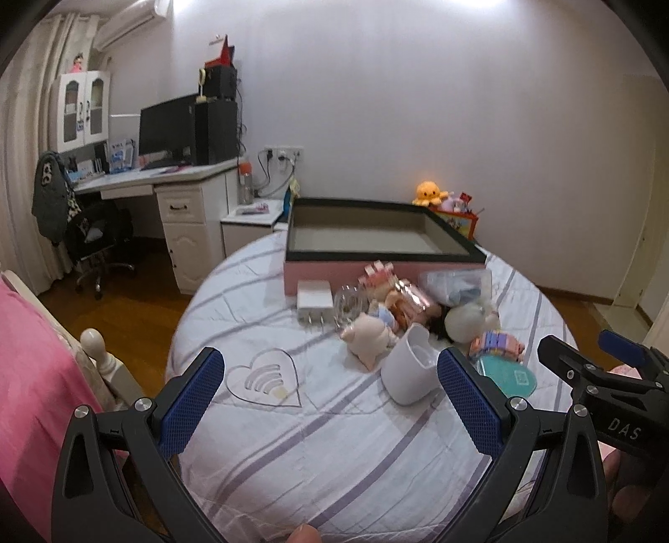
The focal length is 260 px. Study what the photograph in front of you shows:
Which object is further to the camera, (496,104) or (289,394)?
(496,104)

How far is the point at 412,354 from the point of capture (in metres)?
0.182

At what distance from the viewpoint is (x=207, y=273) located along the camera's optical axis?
1.311m

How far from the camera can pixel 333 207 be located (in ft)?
1.637

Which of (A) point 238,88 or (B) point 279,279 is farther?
(A) point 238,88

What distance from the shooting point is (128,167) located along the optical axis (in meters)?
1.487

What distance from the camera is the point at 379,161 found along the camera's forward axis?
55.04 inches

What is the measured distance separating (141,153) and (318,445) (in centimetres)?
201.3

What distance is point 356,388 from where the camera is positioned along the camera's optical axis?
0.203 meters

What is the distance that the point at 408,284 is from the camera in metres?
0.285

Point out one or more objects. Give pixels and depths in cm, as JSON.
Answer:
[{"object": "cloth", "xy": [265, 378], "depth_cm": 20.5}, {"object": "white plastic cup-shaped adapter", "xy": [408, 374], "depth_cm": 18.1}, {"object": "flat white charger block", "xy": [313, 299], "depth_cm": 27.9}]

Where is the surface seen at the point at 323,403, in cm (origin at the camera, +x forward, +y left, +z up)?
(18.8, 0.4, -10.3)

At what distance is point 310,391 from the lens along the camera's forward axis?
0.648 feet

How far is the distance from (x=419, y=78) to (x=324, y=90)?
56.3 centimetres

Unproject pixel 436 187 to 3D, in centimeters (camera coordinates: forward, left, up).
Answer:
(129.0, -59.9, 48.6)

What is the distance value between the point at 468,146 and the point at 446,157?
0.172 metres

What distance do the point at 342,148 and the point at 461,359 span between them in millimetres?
1512
